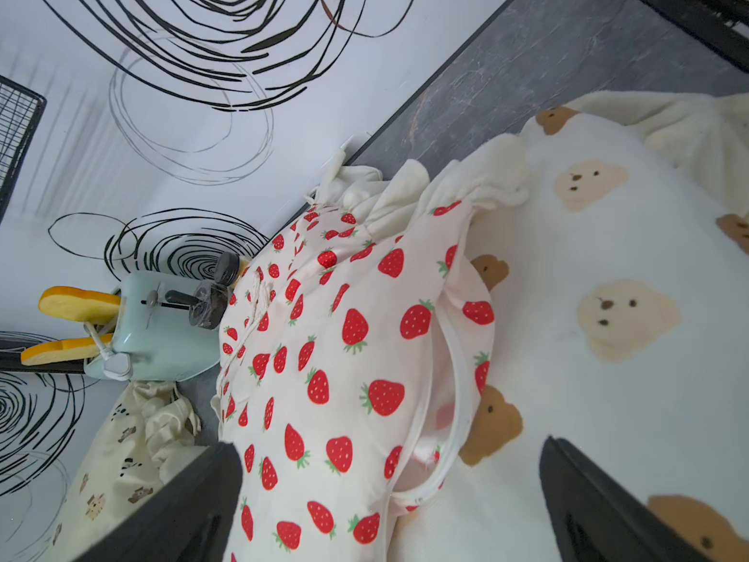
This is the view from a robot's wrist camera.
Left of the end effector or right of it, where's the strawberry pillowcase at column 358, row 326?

left

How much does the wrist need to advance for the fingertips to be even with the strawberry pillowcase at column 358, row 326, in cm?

7.4 cm

